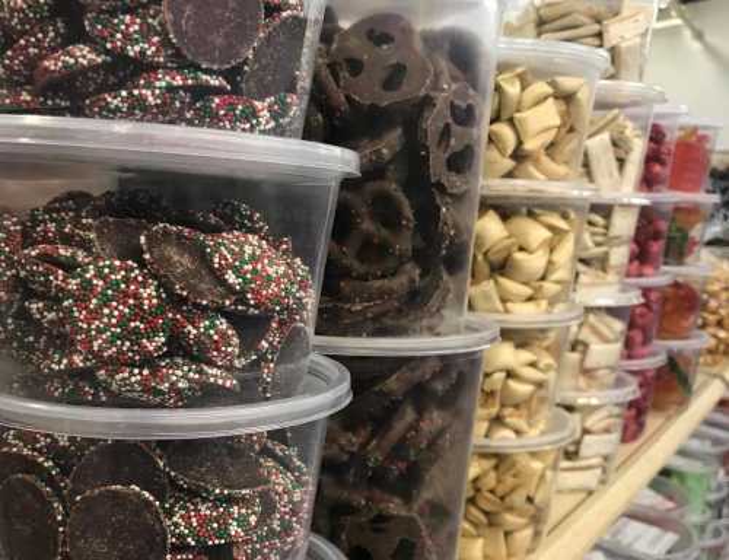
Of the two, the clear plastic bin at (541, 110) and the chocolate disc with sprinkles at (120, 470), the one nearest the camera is the chocolate disc with sprinkles.
